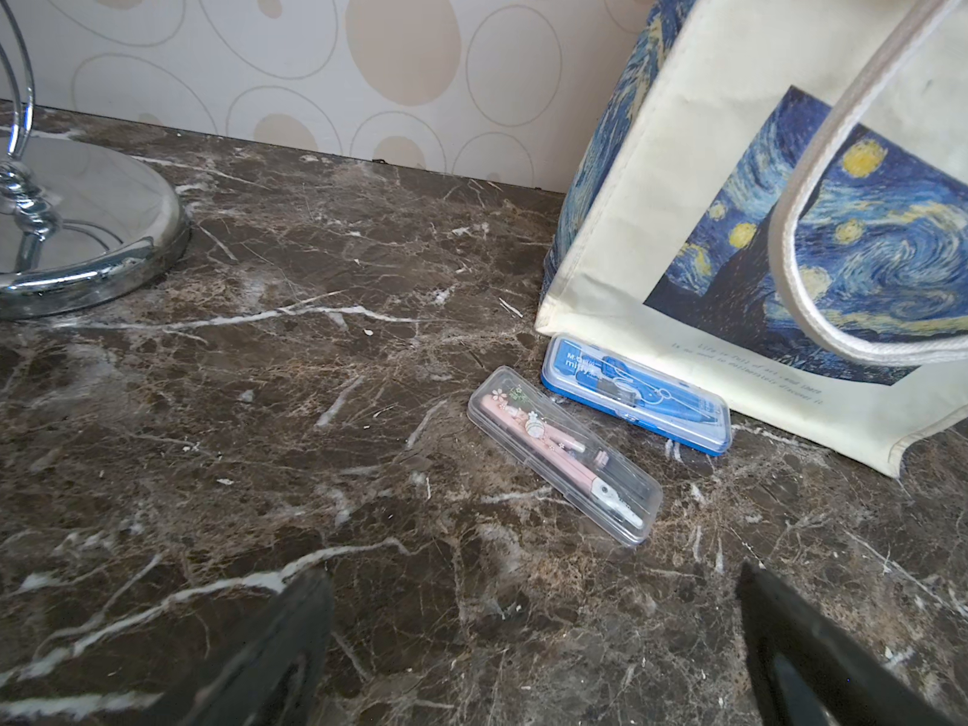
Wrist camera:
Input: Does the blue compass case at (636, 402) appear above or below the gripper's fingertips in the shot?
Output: Above.
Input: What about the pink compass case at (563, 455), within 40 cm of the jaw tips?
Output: Yep.
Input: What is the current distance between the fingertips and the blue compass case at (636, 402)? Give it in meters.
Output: 0.233 m.
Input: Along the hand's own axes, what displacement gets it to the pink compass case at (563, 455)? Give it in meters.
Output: Right by 0.019 m; down by 0.081 m; forward by 0.146 m.
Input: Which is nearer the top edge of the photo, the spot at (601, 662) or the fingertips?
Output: The fingertips.
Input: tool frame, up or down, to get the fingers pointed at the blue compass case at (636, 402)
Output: Down.
